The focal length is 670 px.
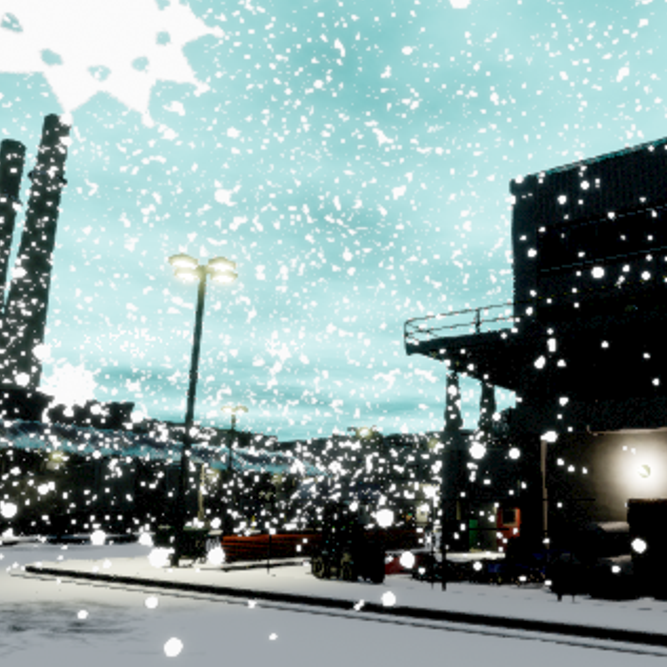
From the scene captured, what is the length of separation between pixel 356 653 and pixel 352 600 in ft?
12.9

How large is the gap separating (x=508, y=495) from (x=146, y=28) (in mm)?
34240

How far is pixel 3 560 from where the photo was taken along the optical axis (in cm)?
2783

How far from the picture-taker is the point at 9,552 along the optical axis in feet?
107

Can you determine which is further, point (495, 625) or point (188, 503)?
point (188, 503)

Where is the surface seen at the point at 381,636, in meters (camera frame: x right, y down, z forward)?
(0.91, 5.22, 11.57)

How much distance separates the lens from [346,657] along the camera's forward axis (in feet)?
32.7

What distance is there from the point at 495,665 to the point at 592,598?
7.62 m

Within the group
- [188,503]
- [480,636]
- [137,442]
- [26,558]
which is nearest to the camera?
[480,636]

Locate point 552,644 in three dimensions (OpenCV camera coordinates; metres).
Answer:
(3.65, 5.12, 10.73)

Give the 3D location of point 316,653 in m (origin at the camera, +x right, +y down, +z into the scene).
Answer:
(-0.18, 4.84, 10.28)

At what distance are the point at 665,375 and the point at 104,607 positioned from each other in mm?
17818

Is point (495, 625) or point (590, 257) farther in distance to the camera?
point (590, 257)

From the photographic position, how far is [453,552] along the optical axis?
3253cm

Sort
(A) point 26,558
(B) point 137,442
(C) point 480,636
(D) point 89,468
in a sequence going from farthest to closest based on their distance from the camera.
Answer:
(B) point 137,442 → (D) point 89,468 → (A) point 26,558 → (C) point 480,636

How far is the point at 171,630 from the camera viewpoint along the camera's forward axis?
1234 centimetres

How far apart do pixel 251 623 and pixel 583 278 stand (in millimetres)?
17288

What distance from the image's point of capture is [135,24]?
0.54 metres

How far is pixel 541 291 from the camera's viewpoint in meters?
25.1

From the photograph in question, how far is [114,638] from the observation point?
1157cm

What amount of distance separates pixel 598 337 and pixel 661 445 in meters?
4.13

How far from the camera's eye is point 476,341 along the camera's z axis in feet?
74.8

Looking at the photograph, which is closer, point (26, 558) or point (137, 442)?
point (26, 558)
